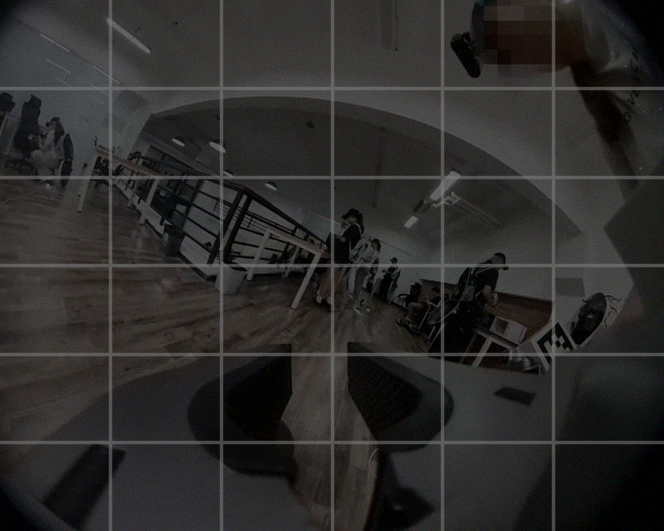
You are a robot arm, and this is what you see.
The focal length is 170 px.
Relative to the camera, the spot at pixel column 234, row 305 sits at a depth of 4.6 feet.
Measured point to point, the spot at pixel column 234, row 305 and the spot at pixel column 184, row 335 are 2.1 feet apart.
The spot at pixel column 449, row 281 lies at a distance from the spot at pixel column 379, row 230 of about 9.5 feet.
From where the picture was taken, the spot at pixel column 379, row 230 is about 20.0 feet away.
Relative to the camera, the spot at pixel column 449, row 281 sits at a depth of 14.0 feet.
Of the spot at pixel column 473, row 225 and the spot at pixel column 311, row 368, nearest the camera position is the spot at pixel column 311, row 368.
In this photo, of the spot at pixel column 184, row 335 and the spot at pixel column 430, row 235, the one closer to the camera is the spot at pixel column 184, row 335.
